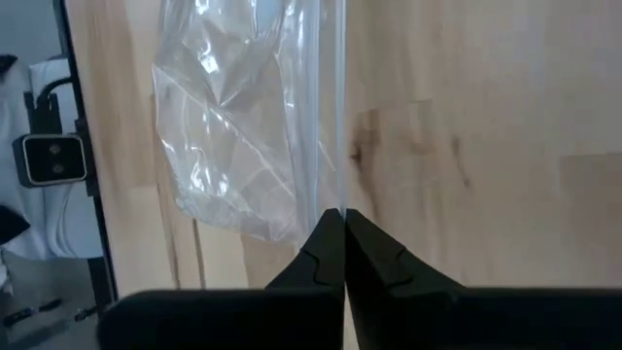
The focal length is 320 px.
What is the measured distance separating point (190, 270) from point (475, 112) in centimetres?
22.6

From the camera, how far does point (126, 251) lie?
0.973 ft

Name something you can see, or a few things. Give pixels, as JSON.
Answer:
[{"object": "clear bag", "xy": [333, 190]}]

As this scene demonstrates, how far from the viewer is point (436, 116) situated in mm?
141

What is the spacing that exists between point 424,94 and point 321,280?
11.1 cm

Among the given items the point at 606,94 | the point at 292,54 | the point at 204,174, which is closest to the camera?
the point at 606,94

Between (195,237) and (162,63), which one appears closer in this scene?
(162,63)

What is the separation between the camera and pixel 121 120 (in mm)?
272

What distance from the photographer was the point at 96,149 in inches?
11.83

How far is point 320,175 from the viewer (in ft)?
0.526

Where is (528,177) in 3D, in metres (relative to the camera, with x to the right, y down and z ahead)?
(0.087, 0.001, 0.126)

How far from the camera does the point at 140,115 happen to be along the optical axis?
0.843 feet

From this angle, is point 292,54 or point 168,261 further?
point 168,261

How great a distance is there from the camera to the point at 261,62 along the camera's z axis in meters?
0.170

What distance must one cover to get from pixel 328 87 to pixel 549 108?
9.1 centimetres

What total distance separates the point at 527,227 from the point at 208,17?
19.5 cm

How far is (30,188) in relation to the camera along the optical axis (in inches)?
10.65

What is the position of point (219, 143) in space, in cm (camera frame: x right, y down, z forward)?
(-5.6, -1.9, 19.2)
